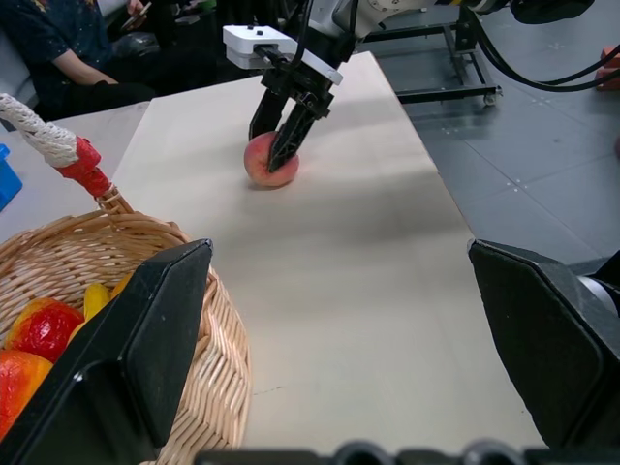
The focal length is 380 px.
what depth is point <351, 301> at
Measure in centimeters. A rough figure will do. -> 30 cm
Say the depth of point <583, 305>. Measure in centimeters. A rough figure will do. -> 6 cm
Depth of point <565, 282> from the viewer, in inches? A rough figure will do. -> 3 in
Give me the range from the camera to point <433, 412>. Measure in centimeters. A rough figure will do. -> 23 cm
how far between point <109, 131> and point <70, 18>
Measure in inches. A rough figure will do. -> 45 in
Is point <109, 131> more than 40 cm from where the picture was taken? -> yes
